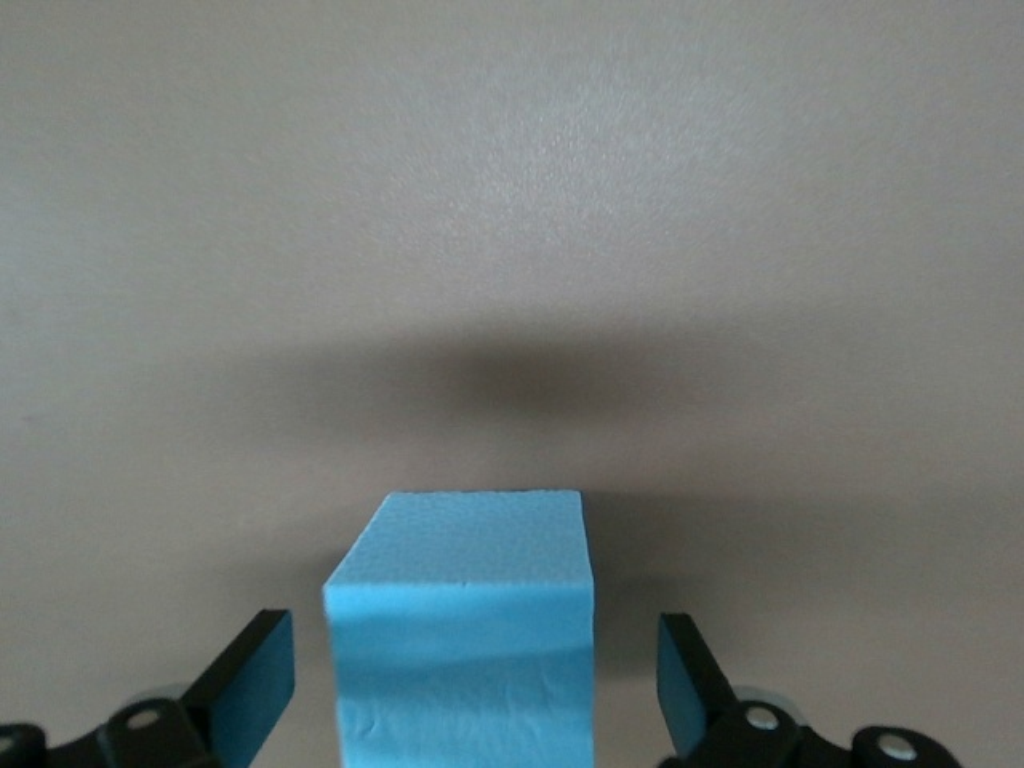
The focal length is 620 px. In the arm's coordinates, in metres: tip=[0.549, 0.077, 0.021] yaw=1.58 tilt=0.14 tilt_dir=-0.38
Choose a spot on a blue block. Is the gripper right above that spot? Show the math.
Blue block: pixel (464, 642)
Spot straight below the gripper: (478, 625)
Gap right in the image: about 0.002 m
Gap up in the image: about 0.019 m, ignoring height (the point only appears below the landing spot because of the viewpoint)
Image right, in the arm's axes = (cos(yaw), sin(yaw)) = (cos(1.58), sin(1.58)) = (-0.009, 1.000)
Image up, in the arm's axes = (-sin(yaw), cos(yaw)) = (-1.000, -0.009)
Move = gap right * image right + gap up * image up = 0.002 * (-0.009, 1.000) + 0.019 * (-1.000, -0.009) = (-0.019, 0.002) m
Target = tip + move = (0.549, 0.077) + (-0.019, 0.002) = (0.530, 0.079) m
Length of the move = sqrt((-0.019)^2 + 0.002^2) = 0.019 m
Lined up (within 0.02 m)? 0.019 < 0.02, so yes
